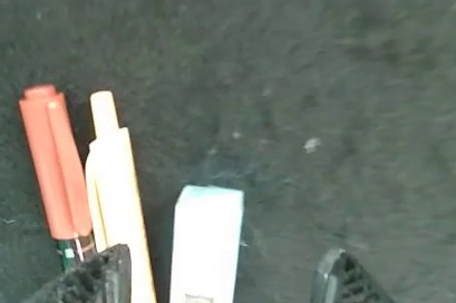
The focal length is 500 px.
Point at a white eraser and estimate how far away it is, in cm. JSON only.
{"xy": [203, 291], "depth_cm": 14.9}
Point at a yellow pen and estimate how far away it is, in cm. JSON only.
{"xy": [125, 224], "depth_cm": 14.1}
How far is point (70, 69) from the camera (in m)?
0.143
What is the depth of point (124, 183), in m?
0.138
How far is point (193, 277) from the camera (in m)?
0.148
